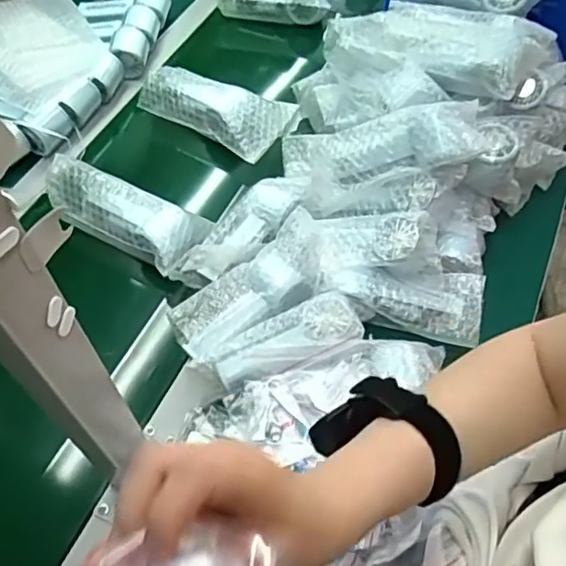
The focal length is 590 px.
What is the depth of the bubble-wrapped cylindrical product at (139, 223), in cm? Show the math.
Edge pixels: (49, 167), (199, 242)
Real size: about 20.7 cm
Size in pixels = sqrt((199 - 49)^2 + (242 - 167)^2) = 168 px
Distance from the camera = focal length * real size / size in pixels = 590 * 20.7 / 168 = 72.7 cm
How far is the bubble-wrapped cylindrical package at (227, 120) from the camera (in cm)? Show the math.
Edge pixels: (140, 89), (285, 134)
Real size: about 21.8 cm
Size in pixels = sqrt((285 - 140)^2 + (134 - 89)^2) = 152 px
Distance from the camera = focal length * real size / size in pixels = 590 * 21.8 / 152 = 84.6 cm
